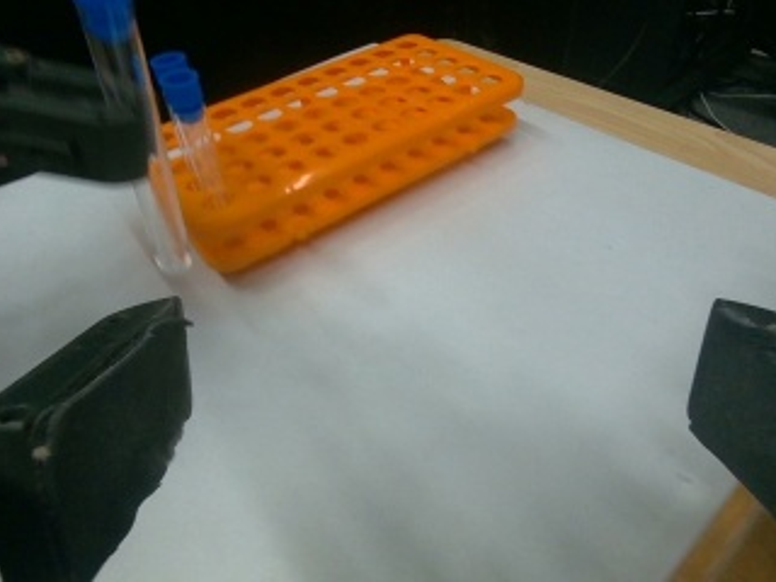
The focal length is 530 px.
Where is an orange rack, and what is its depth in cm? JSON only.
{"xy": [333, 137], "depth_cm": 31.6}
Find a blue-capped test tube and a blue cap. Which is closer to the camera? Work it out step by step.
Blue-capped test tube: at (120, 78), depth ≈ 15.6 cm
Blue cap: at (180, 81), depth ≈ 23.2 cm
Compare the depths: 15.6 < 23.2
Closer: blue-capped test tube
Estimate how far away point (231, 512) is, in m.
0.209
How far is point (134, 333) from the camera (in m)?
0.073
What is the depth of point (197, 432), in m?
0.235
